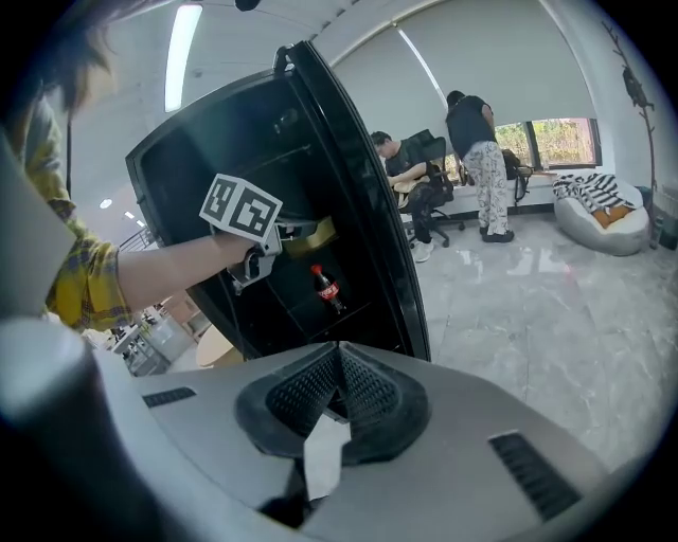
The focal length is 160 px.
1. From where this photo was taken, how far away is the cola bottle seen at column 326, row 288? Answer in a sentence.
Looking through the camera, the cola bottle seen at column 326, row 288 is about 16.9 in away.
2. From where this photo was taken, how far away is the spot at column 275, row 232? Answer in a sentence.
Looking through the camera, the spot at column 275, row 232 is about 9.5 in away.
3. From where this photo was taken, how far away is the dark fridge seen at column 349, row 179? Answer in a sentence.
Looking through the camera, the dark fridge seen at column 349, row 179 is about 9.4 in away.
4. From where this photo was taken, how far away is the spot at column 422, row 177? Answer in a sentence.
Looking through the camera, the spot at column 422, row 177 is about 46.1 in away.
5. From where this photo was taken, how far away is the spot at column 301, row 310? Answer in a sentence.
Looking through the camera, the spot at column 301, row 310 is about 19.4 in away.
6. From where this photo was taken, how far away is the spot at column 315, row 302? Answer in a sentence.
Looking through the camera, the spot at column 315, row 302 is about 19.3 in away.
